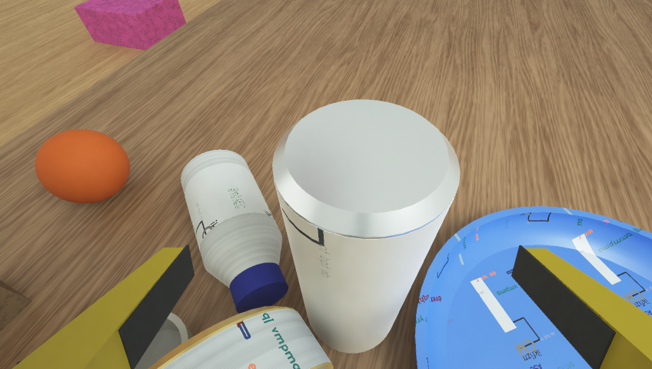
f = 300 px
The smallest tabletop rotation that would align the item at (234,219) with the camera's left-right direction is 62 deg.
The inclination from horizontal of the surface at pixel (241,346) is 28 deg.
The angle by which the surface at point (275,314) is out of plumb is 41 deg.
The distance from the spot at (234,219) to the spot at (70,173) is 5.1 in.
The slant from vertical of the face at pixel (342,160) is 90 deg.
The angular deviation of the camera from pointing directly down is 40 deg.
